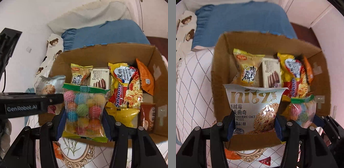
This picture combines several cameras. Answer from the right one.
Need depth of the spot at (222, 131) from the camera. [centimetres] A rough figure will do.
6 cm or so.
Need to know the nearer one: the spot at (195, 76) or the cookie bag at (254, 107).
The cookie bag at (254, 107) sits closer.
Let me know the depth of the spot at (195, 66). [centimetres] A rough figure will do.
20 cm, roughly.
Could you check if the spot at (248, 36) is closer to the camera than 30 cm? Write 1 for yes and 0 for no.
1
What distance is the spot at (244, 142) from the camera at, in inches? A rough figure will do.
Maybe 5 in.
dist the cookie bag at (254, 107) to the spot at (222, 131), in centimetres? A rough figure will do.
Roughly 5 cm in a straight line.
